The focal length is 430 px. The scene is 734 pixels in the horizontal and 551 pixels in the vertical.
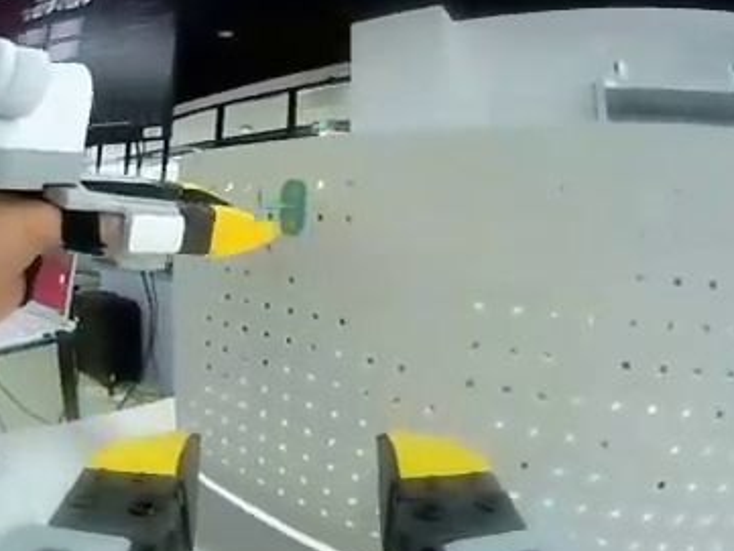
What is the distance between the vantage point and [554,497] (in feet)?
0.81

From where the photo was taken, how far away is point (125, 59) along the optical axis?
1.671 feet

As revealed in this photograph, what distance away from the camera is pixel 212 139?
432.6 cm

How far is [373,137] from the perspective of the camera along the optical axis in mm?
299

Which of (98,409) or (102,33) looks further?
(98,409)

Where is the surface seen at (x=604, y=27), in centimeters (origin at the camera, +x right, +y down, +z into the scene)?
(161.4, -147.0, 209.7)

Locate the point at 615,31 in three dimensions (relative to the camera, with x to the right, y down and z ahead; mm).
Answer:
(1666, -1429, 2063)

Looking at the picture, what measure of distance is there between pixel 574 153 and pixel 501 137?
49 mm

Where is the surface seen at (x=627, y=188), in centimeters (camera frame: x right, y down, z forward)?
(15.8, -4.6, 21.8)

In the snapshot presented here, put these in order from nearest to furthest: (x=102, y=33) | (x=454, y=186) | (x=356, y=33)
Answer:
(x=454, y=186) < (x=102, y=33) < (x=356, y=33)

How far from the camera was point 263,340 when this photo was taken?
367 mm

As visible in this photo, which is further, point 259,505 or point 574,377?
point 259,505

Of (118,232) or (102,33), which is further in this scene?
(102,33)

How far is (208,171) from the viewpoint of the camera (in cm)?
38.9

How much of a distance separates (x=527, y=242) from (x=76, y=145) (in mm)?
257

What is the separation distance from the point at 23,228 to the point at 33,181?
24 mm

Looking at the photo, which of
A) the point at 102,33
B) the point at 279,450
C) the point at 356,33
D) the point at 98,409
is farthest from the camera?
the point at 356,33

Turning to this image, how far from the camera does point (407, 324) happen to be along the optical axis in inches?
11.74

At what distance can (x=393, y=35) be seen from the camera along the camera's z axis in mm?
2703

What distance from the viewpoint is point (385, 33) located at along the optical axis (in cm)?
273.0

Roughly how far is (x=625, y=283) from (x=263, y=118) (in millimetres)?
4372

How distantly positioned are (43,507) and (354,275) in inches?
15.57

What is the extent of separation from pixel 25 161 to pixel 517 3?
305.6 cm
